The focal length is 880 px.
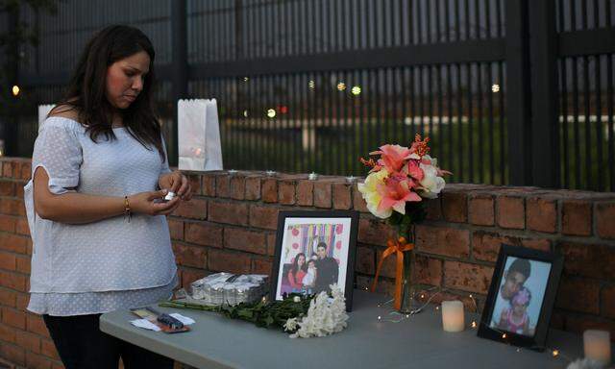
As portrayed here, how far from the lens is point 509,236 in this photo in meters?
2.41

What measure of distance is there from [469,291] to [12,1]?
6249mm

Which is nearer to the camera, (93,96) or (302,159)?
(93,96)

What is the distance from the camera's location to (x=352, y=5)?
5395mm

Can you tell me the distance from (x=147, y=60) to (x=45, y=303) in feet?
2.58

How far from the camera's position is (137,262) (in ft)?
8.71

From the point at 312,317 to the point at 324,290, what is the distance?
34cm

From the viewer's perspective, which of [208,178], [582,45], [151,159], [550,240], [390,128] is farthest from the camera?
[390,128]

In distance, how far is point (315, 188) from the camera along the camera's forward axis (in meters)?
2.96

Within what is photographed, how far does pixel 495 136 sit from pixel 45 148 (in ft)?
9.09

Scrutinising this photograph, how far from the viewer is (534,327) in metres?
2.08

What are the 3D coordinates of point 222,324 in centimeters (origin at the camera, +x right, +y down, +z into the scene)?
(-23, 38, 240)

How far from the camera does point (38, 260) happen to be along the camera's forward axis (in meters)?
2.66

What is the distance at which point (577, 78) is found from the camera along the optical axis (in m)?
4.25

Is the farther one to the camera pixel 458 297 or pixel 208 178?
pixel 208 178

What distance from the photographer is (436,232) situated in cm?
260

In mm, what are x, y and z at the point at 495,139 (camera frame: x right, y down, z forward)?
(995, -237, 4676)

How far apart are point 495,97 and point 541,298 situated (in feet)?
8.79

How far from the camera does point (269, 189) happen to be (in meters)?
3.15

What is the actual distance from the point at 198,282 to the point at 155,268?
14 cm

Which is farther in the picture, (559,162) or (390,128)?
(390,128)

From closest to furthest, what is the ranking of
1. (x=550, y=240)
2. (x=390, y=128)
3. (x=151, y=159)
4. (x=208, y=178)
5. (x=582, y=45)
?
(x=550, y=240), (x=151, y=159), (x=208, y=178), (x=582, y=45), (x=390, y=128)

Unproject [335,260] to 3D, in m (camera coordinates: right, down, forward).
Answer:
(0.08, 0.22, 2.60)
